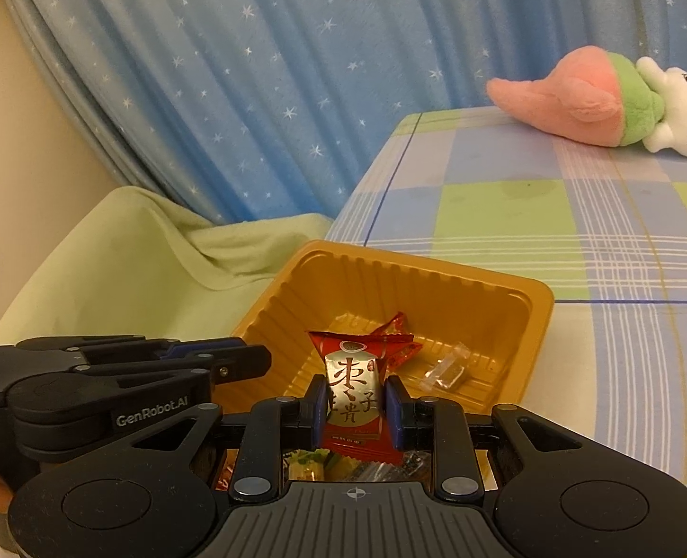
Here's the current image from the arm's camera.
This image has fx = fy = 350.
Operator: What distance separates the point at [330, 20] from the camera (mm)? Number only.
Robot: 554
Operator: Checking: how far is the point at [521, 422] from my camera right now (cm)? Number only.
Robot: 7.8
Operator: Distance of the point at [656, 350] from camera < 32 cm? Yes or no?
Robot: Yes
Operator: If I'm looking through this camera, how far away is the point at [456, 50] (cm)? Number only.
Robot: 53.1
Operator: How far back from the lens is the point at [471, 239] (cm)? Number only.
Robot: 33.5
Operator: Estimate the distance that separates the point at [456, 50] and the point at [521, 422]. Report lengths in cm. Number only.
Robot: 66.5
